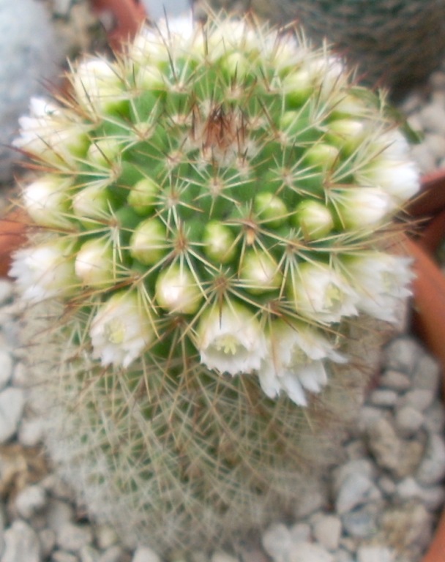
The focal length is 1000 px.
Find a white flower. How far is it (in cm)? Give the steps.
Pixel: (296, 361)
Opposite edges: (274, 397), (310, 328)
Span in the image = sqrt((310 - 274)^2 + (397 - 328)^2) = 78 px
Real span ≈ 1.3 cm
Depth = focal length * real span / span in the image = 1000 * 1.3 / 78 = 16.7 cm
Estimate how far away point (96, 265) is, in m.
0.160
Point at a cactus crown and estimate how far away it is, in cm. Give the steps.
Pixel: (205, 268)
Opposite edges: (165, 543), (245, 23)
Span in the image = sqrt((245 - 165)^2 + (543 - 23)^2) = 526 px
Real span ≈ 8.8 cm
Depth = focal length * real span / span in the image = 1000 * 8.8 / 526 = 16.7 cm
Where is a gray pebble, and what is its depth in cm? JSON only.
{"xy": [355, 492], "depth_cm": 22.1}
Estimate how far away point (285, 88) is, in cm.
17.2
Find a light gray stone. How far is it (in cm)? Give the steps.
Pixel: (394, 449)
Opposite edges: (369, 427), (415, 469)
Span in the image = sqrt((415 - 369)^2 + (469 - 427)^2) = 62 px
Real span ≈ 1.4 cm
Depth = focal length * real span / span in the image = 1000 * 1.4 / 62 = 22.6 cm
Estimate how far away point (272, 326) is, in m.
0.161
